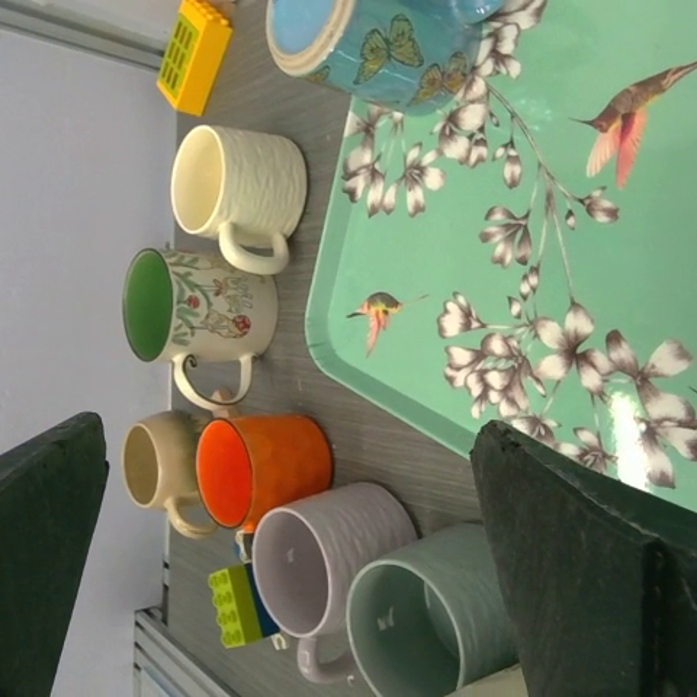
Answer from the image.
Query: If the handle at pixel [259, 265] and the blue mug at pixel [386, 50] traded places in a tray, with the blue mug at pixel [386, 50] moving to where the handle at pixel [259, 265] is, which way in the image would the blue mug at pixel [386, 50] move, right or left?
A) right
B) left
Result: B
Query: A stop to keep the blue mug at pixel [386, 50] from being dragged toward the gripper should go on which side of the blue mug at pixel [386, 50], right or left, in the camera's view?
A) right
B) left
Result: B
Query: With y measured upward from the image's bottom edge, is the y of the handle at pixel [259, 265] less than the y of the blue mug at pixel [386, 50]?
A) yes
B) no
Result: A
